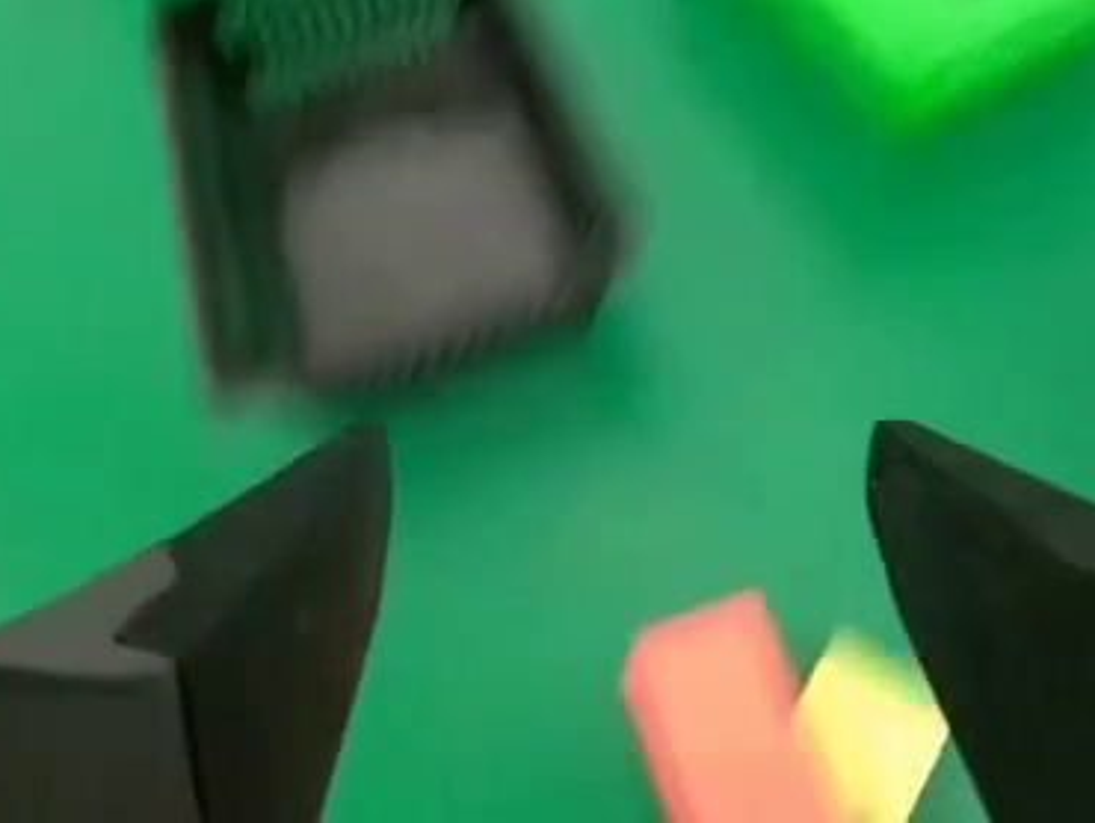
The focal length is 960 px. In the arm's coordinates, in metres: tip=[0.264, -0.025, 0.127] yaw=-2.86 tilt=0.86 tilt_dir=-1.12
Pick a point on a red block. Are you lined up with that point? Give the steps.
Red block: at (708, 697)
Spot straight below the gripper: (680, 615)
Offset right in the image: about 0.004 m
Offset up in the image: about -0.017 m
Image right, in the arm's axes = (cos(yaw), sin(yaw)) = (cos(-2.86), sin(-2.86)) = (-0.961, -0.278)
Image up, in the arm's axes = (-sin(yaw), cos(yaw)) = (0.278, -0.961)
Move = offset right * image right + offset up * image up = 0.004 * (-0.961, -0.278) + (-0.017) * (0.278, -0.961) = (-0.009, 0.015) m
New position = tip + move = (0.264, -0.025) + (-0.009, 0.015) = (0.255, -0.010) m
Distance to move = sqrt((-0.009)^2 + 0.015^2) = 0.017 m
Lined up (within 0.02 m)? 0.017 < 0.02, so yes
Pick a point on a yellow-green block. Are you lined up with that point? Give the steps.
Yellow-green block: at (877, 726)
Spot straight below the gripper: (680, 615)
Offset right in the image: about 0.038 m
Offset up in the image: about -0.023 m
Image right, in the arm's axes = (cos(yaw), sin(yaw)) = (cos(-2.86), sin(-2.86)) = (-0.961, -0.278)
Image up, in the arm's axes = (-sin(yaw), cos(yaw)) = (0.278, -0.961)
Move = offset right * image right + offset up * image up = 0.038 * (-0.961, -0.278) + (-0.023) * (0.278, -0.961) = (-0.043, 0.012) m
New position = tip + move = (0.264, -0.025) + (-0.043, 0.012) = (0.221, -0.013) m
Distance to move = sqrt((-0.043)^2 + 0.012^2) = 0.045 m
Lined up (within 0.02 m)? 0.045 >= 0.02, so no
